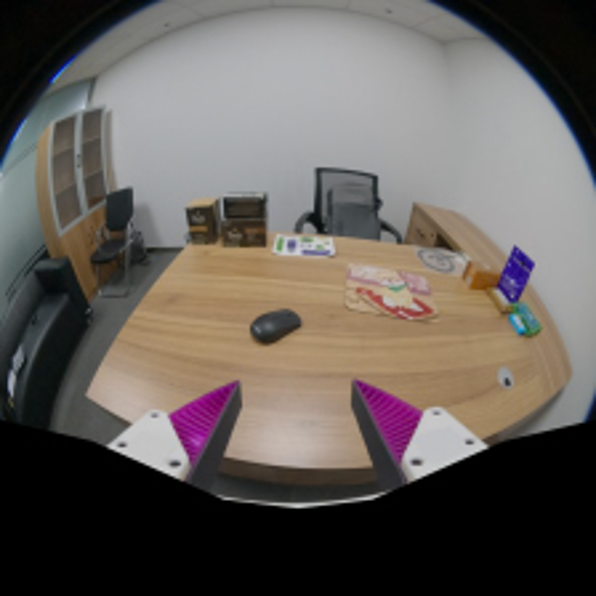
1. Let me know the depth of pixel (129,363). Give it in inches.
approx. 14.7 inches
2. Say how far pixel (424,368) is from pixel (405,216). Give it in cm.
approx. 172.9 centimeters
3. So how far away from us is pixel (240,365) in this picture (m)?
approx. 0.407 meters
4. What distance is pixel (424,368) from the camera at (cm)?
approx. 41.1 centimeters
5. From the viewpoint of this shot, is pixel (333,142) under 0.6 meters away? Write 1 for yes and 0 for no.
0
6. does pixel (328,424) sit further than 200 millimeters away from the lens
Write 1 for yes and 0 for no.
1
